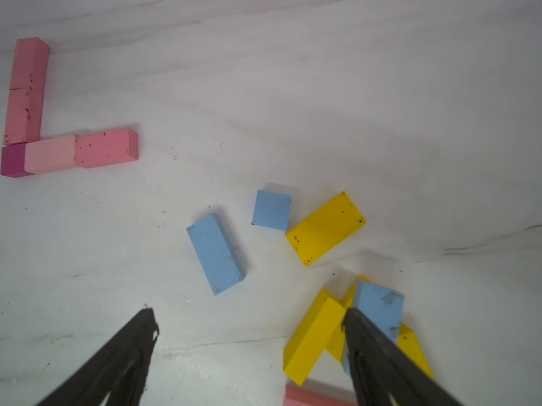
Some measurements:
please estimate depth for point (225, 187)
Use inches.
8.6 in.
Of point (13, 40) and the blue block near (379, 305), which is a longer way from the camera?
Point (13, 40).
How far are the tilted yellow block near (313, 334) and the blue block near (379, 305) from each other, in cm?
5.0 cm.
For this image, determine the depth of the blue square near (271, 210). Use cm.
20.0 cm.
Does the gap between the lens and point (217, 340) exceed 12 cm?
Yes.
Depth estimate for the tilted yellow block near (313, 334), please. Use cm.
17.3 cm.
